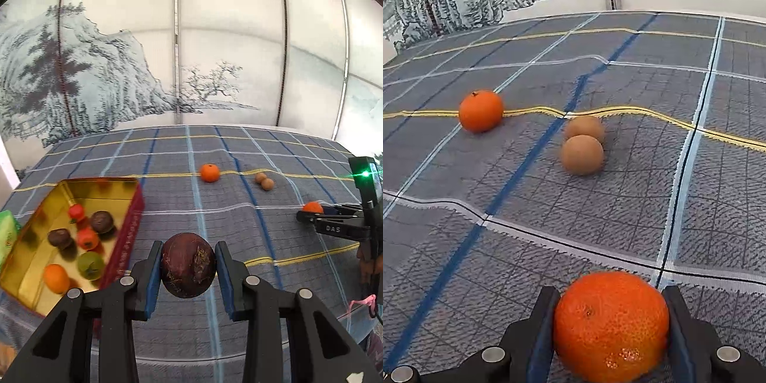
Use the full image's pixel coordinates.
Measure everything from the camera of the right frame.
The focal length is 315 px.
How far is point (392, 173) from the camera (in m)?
0.229
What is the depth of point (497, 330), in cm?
13.0
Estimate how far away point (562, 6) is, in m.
0.600
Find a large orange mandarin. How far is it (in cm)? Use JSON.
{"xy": [611, 329], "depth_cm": 9.0}
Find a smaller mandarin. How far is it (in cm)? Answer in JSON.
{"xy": [480, 110], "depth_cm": 22.6}
